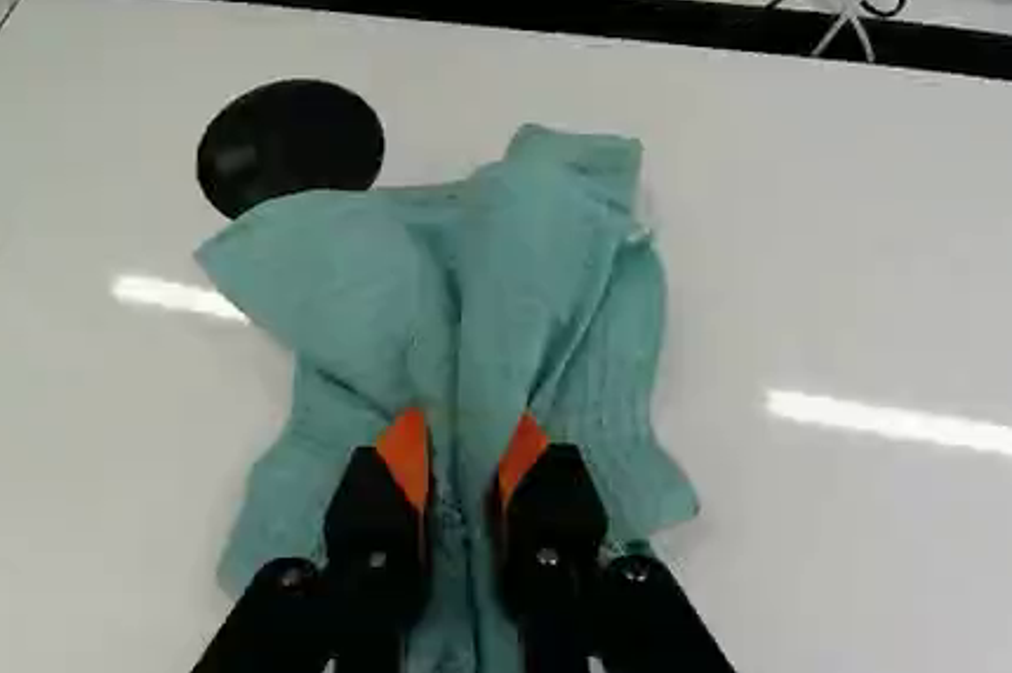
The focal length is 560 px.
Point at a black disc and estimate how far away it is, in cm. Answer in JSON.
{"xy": [285, 144], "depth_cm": 26.7}
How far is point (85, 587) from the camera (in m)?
0.192
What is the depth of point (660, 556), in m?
0.194
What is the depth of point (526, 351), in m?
0.181
